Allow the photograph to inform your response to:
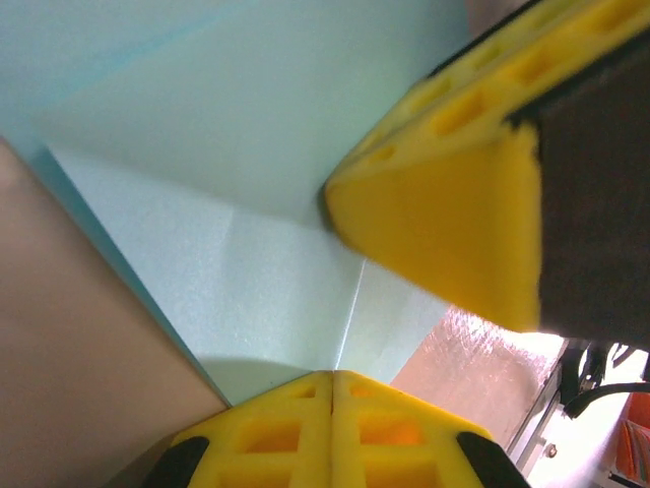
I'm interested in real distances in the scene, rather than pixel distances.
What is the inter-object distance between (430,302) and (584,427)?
36.2 cm

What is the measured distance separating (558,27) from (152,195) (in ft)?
0.200

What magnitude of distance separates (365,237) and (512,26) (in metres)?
0.047

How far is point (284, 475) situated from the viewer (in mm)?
59

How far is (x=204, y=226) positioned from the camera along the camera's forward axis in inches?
2.46

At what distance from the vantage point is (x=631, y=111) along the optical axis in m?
0.042

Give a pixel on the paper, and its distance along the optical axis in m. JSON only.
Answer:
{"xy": [202, 153], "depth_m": 0.060}

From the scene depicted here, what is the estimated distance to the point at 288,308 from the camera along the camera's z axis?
79mm

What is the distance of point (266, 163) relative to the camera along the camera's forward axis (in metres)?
0.068

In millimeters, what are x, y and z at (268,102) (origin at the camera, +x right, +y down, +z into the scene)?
(-9, -23, 65)

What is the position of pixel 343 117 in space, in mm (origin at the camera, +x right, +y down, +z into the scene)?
(4, -24, 77)

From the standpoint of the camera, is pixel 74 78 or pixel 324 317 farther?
pixel 324 317

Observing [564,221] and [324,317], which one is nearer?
[564,221]

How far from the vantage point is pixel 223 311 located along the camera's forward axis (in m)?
0.069

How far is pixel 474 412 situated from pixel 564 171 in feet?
0.484

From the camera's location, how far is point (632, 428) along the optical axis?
0.579m

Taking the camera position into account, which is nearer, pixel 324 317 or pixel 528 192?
pixel 528 192

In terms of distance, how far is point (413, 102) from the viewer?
0.262 feet
